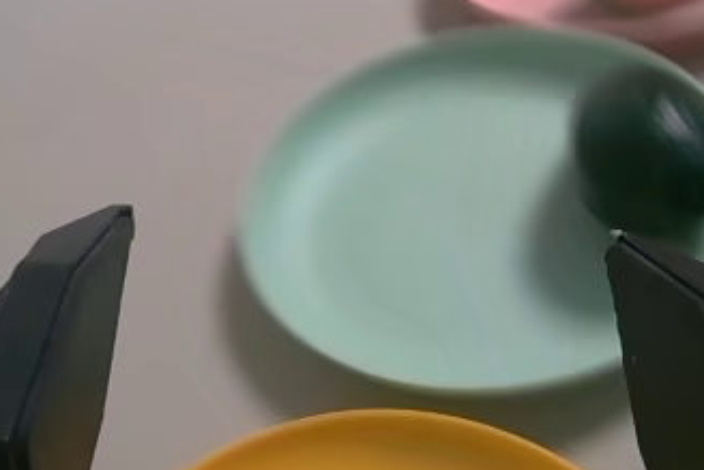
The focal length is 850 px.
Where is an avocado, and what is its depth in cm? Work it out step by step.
Position in the image: (655, 149)
Edges: (593, 84), (702, 220)
Size in pixels = √((702 − 593)² + (220 − 84)²) = 174 px
True size ≈ 5.8 cm
Depth = focal length × true size / size in pixels = 850 × 5.8 / 174 = 28.3 cm
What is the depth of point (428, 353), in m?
0.278
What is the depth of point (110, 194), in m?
0.396
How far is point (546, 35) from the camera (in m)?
0.367
